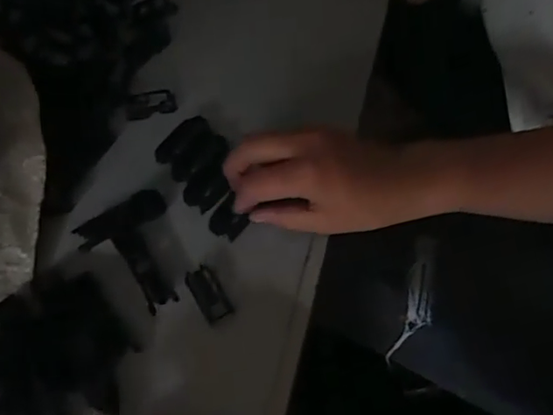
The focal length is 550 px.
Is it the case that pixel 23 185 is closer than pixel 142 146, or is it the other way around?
pixel 23 185

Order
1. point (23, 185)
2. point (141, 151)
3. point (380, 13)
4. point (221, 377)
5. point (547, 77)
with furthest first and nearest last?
point (380, 13) > point (547, 77) > point (141, 151) > point (23, 185) > point (221, 377)

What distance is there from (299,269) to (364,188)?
2.90 inches

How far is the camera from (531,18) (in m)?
0.50

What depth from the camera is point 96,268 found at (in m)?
0.38

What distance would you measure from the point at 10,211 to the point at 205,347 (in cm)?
17.0

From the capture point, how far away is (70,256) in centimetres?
38.5

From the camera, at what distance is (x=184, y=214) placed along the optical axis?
40.3cm

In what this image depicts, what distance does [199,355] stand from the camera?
34.6 cm

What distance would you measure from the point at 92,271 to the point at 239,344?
0.11 m

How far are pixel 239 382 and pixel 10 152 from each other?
0.23m

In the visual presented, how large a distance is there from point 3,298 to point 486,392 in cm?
38.6

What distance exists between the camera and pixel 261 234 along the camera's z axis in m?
0.39

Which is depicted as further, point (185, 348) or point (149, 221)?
point (149, 221)

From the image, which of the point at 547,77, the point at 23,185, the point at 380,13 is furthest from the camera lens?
the point at 380,13

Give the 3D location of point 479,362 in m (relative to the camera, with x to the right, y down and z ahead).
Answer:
(0.172, 0.132, 0.466)

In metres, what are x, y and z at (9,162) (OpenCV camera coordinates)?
(-0.188, -0.032, 0.386)

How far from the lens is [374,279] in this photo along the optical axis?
48.3 cm

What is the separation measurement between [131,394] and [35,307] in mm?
90

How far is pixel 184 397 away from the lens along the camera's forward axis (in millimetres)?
330

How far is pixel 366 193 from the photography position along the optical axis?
34.5 centimetres

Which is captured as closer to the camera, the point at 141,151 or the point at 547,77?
the point at 141,151

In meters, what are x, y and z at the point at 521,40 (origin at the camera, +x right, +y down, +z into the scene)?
(0.234, -0.160, 0.527)
